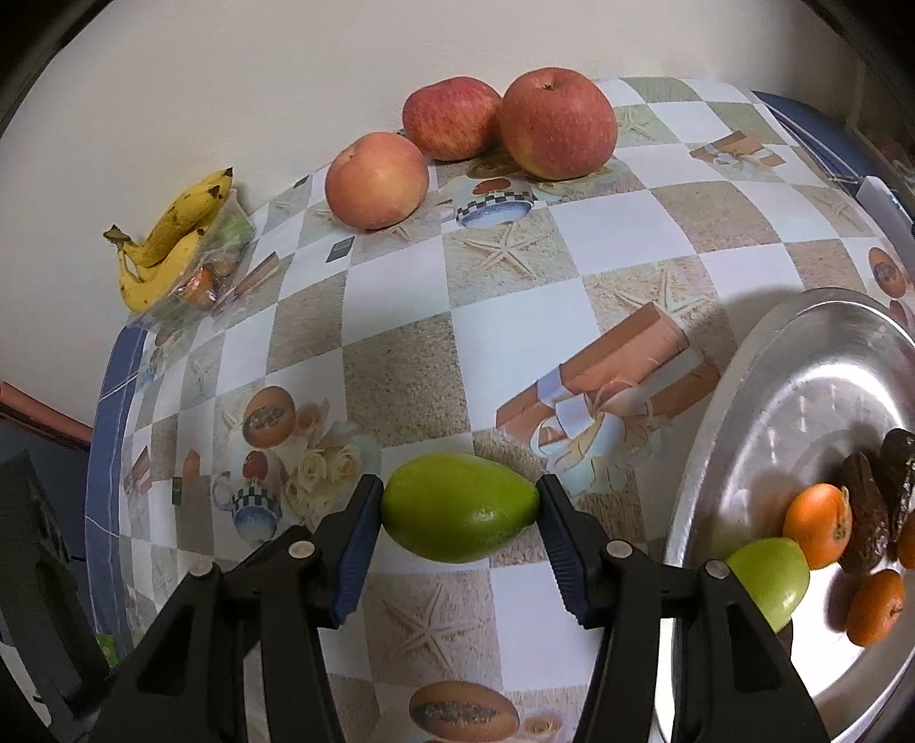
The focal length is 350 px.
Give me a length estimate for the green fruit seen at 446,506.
2.0 inches

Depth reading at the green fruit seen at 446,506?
4.0 inches

